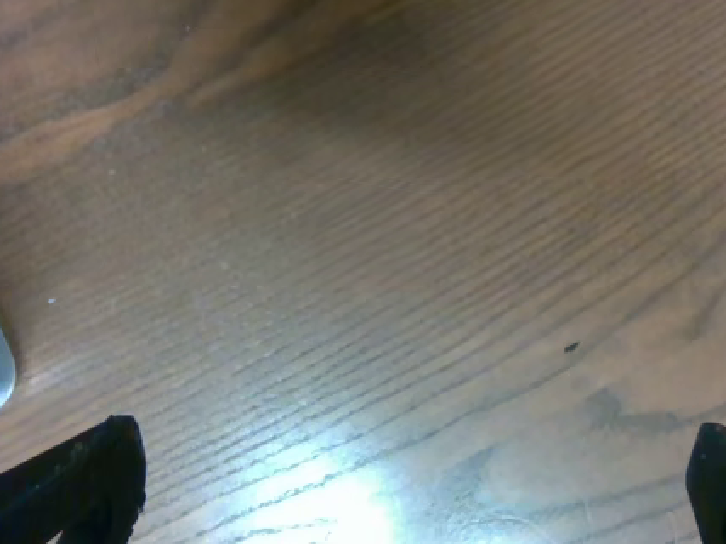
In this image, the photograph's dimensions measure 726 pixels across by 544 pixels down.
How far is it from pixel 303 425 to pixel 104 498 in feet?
0.48

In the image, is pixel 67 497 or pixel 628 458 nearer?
pixel 67 497

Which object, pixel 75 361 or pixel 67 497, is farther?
pixel 75 361

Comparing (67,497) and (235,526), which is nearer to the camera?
(67,497)

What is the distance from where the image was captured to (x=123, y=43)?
21.8cm

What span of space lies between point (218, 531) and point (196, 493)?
0.061 ft

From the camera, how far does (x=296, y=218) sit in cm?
22.4

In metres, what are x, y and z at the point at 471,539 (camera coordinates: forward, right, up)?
(0.237, 0.048, -0.116)

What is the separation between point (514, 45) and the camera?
217mm

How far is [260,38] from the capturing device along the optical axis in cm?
21.8

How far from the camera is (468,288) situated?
0.23 meters

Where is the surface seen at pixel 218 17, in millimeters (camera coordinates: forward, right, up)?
(217, -55, 98)

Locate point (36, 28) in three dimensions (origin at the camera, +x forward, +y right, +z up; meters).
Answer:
(0.218, -0.123, 0.092)

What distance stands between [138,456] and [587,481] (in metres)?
0.20

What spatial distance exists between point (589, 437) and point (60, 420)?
8.64 inches

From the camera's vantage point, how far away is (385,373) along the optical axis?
230mm

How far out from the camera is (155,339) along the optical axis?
0.23 meters

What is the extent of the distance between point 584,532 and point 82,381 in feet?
0.73

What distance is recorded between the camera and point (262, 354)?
0.23 metres

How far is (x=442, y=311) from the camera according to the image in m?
0.23

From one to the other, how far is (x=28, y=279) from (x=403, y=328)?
14.9cm
